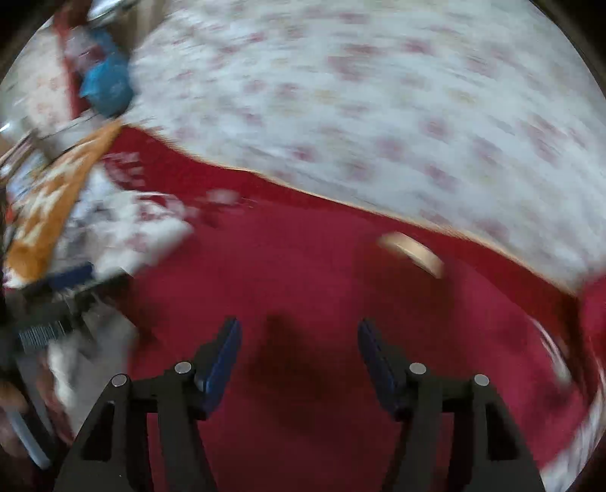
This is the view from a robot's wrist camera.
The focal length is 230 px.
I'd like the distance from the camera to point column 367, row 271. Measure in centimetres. 19.7
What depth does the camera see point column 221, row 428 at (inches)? 4.6
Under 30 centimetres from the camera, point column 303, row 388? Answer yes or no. yes
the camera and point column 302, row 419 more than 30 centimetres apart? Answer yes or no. no
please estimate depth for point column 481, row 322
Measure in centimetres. 14.8
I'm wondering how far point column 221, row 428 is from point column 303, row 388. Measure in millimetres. 63
